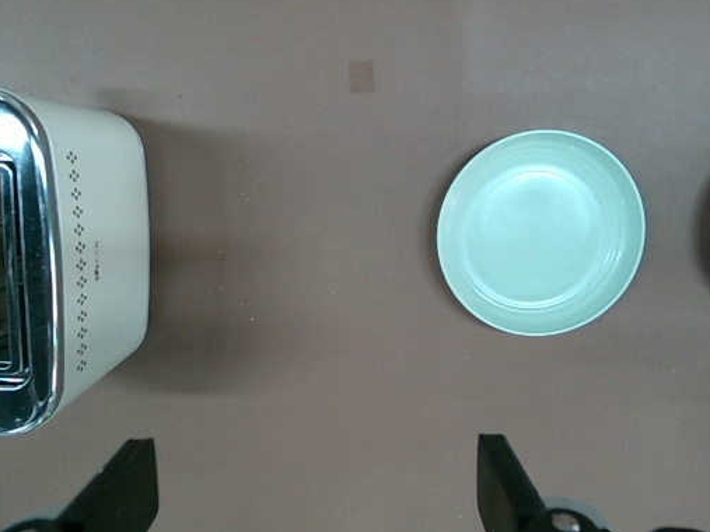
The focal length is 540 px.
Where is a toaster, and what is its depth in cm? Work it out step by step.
Position in the image: (24, 189)
Edge pixels: (25, 98), (25, 430)
Size in pixels = 430 - 98 = 332 px
Actual size ~ 23.4 cm
Distance from the camera = focal length * actual size / size in pixels = 540 * 23.4 / 332 = 38.1 cm
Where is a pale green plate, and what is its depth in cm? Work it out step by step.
Position in the image: (541, 224)
Edge pixels: (437, 233), (644, 233)
Size in pixels = 644 - 437 = 207 px
Actual size ~ 19.9 cm
Distance from the camera = focal length * actual size / size in pixels = 540 * 19.9 / 207 = 51.9 cm
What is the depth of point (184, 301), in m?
0.556
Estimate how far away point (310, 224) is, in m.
0.543
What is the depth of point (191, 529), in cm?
59.4
